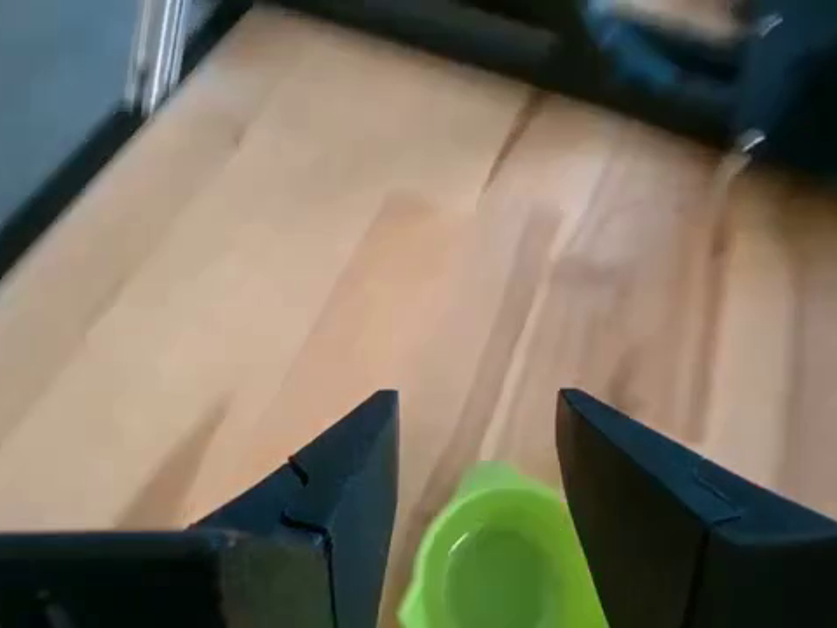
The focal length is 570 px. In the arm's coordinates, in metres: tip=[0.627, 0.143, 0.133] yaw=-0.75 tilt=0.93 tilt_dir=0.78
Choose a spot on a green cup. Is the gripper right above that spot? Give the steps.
Green cup: at (494, 557)
Going straight down, the gripper lands at: (442, 535)
Offset right in the image ≈ 0.021 m
Offset up in the image ≈ -0.005 m
Image right, in the arm's axes = (cos(yaw), sin(yaw)) = (cos(-0.75), sin(-0.75)) = (0.732, -0.682)
Image up, in the arm's axes = (-sin(yaw), cos(yaw)) = (0.682, 0.732)
Move = offset right × image right + offset up × image up = 0.021 × (0.732, -0.682) + (-0.005) × (0.682, 0.732) = (0.012, -0.018) m
Goal = tip + move = (0.627, 0.143) + (0.012, -0.018) = (0.639, 0.125) m
Length of the move = √(0.012² + (-0.018)²) = 0.022 m
Lined up (within 0.02 m)? 0.022 ≥ 0.02, so no
